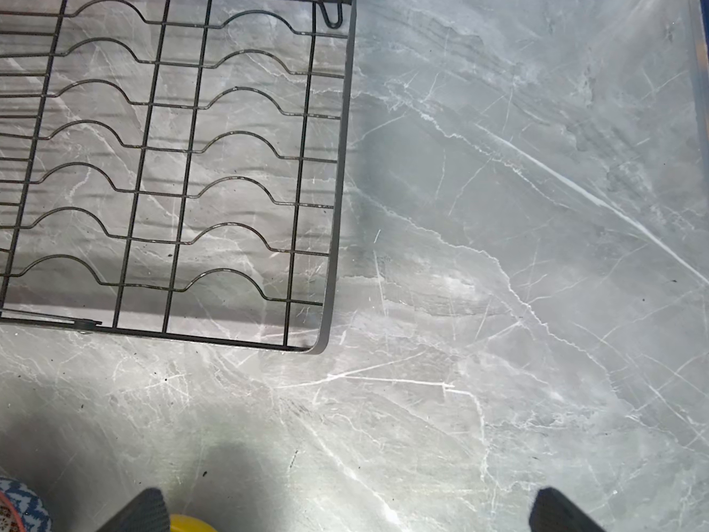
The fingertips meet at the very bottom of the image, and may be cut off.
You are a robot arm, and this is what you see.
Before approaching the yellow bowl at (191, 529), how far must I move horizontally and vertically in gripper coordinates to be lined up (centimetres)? Left by 10.0 centimetres; down by 13.2 centimetres.
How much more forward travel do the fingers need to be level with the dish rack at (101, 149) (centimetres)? About 27.1 centimetres.
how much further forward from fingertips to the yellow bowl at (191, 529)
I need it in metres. About 0.081 metres.
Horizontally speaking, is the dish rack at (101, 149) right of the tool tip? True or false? False.
